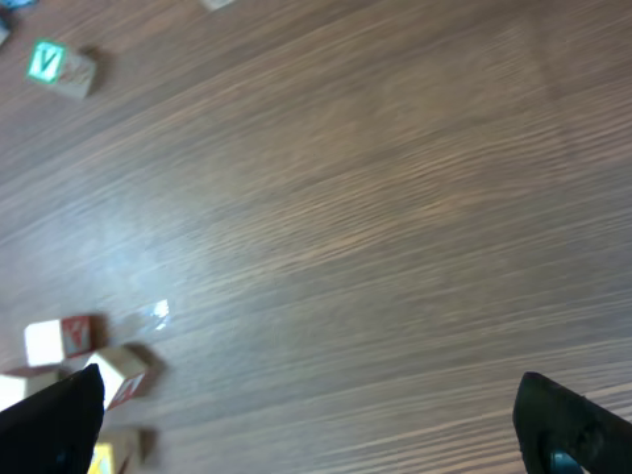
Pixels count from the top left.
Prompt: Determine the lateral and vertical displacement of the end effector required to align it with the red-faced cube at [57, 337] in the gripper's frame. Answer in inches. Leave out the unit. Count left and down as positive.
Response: 7.0, 4.7

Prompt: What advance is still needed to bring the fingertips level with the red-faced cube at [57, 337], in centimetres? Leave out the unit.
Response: 16.9

